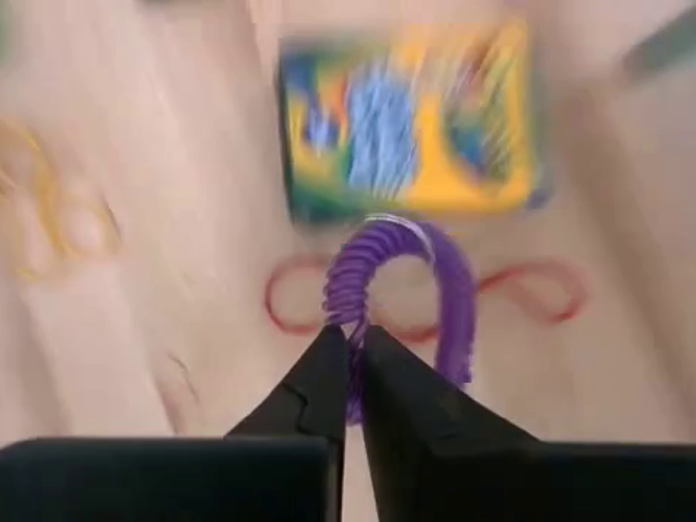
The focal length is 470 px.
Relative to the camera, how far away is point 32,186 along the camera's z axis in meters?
0.201

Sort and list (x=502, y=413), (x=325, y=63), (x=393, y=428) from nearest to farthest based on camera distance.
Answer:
(x=393, y=428) < (x=325, y=63) < (x=502, y=413)

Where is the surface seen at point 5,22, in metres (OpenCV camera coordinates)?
(-0.156, -0.109, 0.201)

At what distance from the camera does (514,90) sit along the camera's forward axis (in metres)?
0.195

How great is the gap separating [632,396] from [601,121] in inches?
5.02

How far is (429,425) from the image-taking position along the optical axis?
0.206ft

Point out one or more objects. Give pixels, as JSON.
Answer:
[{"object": "purple coil", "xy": [454, 302]}]

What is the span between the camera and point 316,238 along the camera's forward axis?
21.2 centimetres

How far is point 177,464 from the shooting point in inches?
1.31

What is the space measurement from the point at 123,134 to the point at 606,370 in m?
0.245

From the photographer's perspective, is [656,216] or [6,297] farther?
[656,216]

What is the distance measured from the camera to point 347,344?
3.67 inches

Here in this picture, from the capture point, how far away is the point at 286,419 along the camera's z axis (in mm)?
63

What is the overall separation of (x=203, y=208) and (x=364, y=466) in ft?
0.449

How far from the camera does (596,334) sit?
222 mm

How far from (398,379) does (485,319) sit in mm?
151

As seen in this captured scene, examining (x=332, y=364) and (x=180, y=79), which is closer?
(x=332, y=364)

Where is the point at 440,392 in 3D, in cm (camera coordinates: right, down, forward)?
(1.4, 2.0, 7.3)
